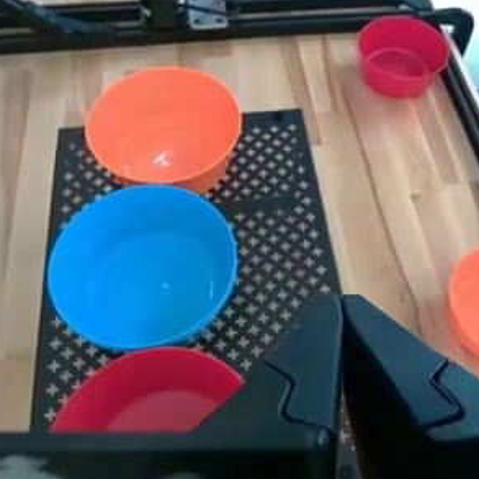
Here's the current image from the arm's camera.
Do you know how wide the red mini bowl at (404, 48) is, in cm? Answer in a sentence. The breadth of the red mini bowl at (404, 48) is about 11.7 cm.
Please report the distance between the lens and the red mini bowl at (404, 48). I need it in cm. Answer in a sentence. The estimated depth of the red mini bowl at (404, 48) from the camera is 73.6 cm.
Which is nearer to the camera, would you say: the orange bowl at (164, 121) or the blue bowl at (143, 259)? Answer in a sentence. Of the orange bowl at (164, 121) and the blue bowl at (143, 259), the lower depth value goes to the blue bowl.
